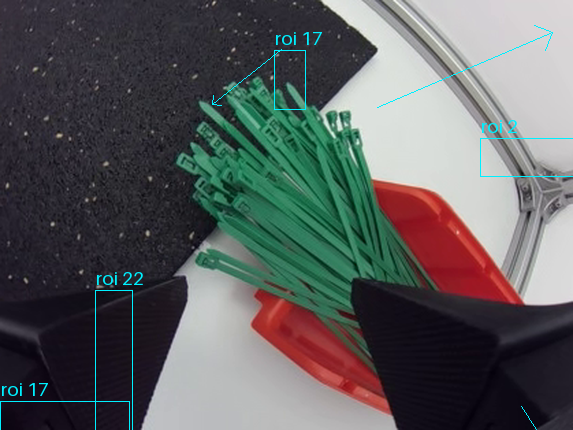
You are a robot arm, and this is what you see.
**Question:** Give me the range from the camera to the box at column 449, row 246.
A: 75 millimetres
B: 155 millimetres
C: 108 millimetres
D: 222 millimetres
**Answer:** D

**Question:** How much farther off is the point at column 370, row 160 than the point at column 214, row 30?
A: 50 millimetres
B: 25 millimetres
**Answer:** A

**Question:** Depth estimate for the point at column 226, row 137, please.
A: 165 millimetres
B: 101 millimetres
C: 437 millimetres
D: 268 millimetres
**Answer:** D

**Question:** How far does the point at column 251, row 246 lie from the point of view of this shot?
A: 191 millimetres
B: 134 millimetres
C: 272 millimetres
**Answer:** A

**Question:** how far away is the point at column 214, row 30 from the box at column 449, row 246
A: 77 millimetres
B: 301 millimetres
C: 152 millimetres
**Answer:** B

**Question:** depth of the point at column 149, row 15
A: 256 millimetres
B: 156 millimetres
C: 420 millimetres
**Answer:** A

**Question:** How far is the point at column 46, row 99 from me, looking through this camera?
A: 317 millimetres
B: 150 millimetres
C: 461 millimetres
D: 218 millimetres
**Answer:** D

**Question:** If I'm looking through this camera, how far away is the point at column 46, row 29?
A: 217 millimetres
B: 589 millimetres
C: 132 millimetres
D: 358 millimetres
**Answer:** A

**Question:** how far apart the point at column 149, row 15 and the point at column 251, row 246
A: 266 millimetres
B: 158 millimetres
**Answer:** A

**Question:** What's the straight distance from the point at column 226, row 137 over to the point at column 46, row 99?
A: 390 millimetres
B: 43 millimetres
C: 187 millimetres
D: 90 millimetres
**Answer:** C

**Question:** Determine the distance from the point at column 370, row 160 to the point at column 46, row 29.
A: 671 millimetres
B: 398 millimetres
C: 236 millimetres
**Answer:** B

